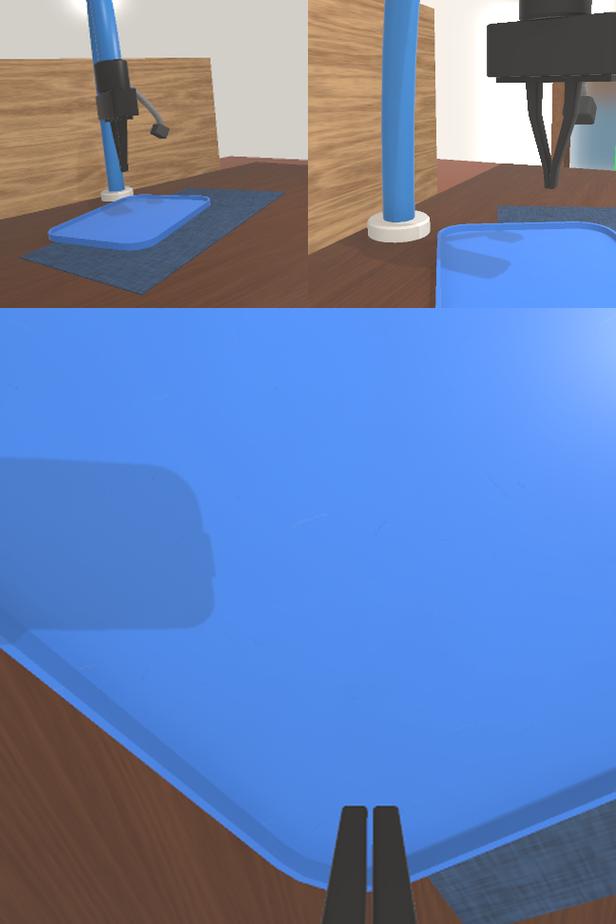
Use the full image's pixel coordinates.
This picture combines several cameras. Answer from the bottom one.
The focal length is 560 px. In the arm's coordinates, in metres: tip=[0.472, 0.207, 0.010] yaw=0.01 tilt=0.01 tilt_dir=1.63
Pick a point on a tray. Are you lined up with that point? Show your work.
Tray: at (391, 536)
Spot straight below the gripper: (372, 562)
Gap right in the picture ≈ 0.006 m
Gap up in the picture ≈ 0.009 m
Picture right, in the arm's axes = (cos(yaw), sin(yaw)) = (cos(0.01), sin(0.01)) = (1.000, 0.010)
Picture up, in the arm's axes = (-sin(yaw), cos(yaw)) = (-0.010, 1.000)
Move = gap right × picture right + gap up × picture up = 0.006 × (1.000, 0.010) + 0.009 × (-0.010, 1.000) = (0.006, 0.009) m
New position = tip + move = (0.472, 0.207) + (0.006, 0.009) = (0.478, 0.216) m
Length of the move = √(0.006² + 0.009²) = 0.011 m
Lined up (within 0.02 m)? 0.011 < 0.02, so yes
